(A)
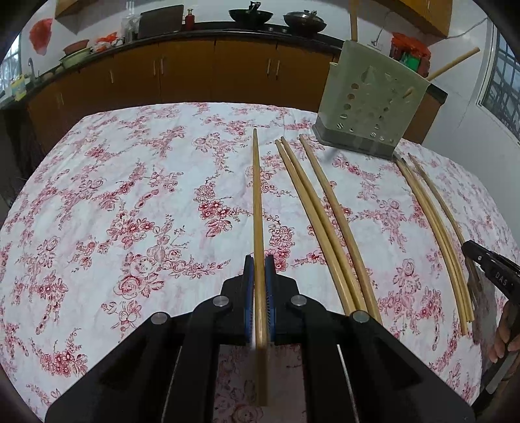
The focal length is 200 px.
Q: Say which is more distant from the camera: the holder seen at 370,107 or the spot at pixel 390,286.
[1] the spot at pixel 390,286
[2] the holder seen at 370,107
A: [2]
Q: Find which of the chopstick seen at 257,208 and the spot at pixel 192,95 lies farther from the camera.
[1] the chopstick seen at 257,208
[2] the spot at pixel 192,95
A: [2]
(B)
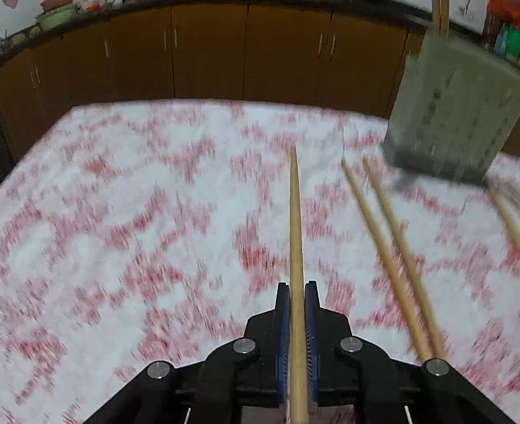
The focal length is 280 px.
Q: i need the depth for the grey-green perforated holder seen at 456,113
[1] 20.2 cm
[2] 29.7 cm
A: [1]
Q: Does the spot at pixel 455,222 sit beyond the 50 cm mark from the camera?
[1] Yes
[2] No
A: [2]
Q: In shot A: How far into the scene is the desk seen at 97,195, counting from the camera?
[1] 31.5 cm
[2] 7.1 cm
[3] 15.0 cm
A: [3]
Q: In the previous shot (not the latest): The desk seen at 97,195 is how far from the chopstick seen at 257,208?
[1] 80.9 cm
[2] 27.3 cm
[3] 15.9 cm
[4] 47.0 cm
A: [3]
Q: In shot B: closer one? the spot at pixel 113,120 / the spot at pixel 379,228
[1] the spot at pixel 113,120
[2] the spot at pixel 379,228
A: [2]
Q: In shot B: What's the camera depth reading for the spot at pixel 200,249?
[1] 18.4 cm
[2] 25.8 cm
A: [1]
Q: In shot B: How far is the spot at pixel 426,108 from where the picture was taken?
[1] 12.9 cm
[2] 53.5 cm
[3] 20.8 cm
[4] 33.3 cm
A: [3]
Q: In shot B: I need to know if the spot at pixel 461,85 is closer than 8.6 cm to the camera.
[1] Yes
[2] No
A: [2]
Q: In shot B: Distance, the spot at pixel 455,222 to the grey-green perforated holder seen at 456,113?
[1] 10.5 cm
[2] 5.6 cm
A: [1]
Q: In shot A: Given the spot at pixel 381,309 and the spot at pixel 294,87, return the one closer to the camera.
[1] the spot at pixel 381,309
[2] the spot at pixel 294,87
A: [1]
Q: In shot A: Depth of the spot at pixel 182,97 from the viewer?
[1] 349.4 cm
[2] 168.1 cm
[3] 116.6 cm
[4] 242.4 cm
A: [3]
